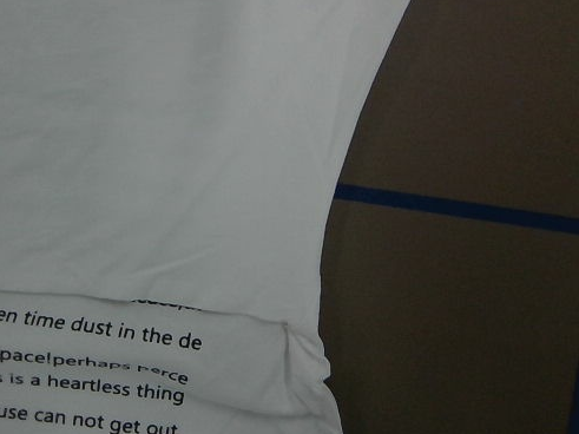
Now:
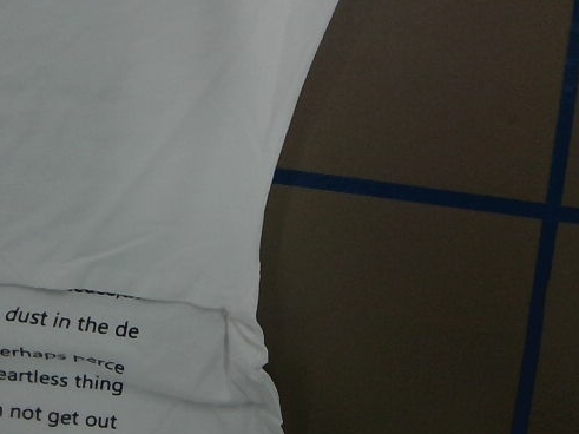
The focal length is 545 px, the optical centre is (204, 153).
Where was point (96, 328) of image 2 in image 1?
[160, 339]
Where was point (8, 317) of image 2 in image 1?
[74, 327]
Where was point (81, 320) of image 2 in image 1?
[146, 330]
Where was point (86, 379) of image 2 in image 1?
[148, 388]
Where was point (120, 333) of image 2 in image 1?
[184, 344]
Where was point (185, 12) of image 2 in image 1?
[249, 28]
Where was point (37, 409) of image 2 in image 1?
[99, 418]
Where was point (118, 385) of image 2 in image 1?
[179, 394]
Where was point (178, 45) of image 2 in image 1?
[242, 61]
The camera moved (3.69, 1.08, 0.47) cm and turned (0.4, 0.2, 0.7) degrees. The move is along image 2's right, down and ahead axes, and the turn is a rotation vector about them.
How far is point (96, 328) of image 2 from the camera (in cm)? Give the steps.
In image 1: (160, 339)
Lens distortion: small
Without the rotation = (160, 339) rotated by (-0.4, -0.2, -0.7) degrees = (160, 344)
Shift in x = 160 − 96 = 64 px
Pixels from centre = 160 − 204 = -44 px
Depth = (focal length × move right − pixels from centre × move ahead) / shift = (545 × 3.69 − (-44) × 0.47) / 64 = (2011.05 − (-20.68)) / 64 = 2031.73 / 64 = 31.7 cm
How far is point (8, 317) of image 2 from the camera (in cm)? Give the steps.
In image 1: (74, 327)
Lens distortion: small
Without the rotation = (74, 327) rotated by (-0.4, -0.2, -0.7) degrees = (74, 333)
Shift in x = 74 − 8 = 66 px
Pixels from centre = 74 − 204 = -130 px
Depth = (focal length × move right − pixels from centre × move ahead) / shift = (545 × 3.69 − (-130) × 0.47) / 66 = (2011.05 − (-61.1)) / 66 = 2072.15 / 66 = 31.4 cm
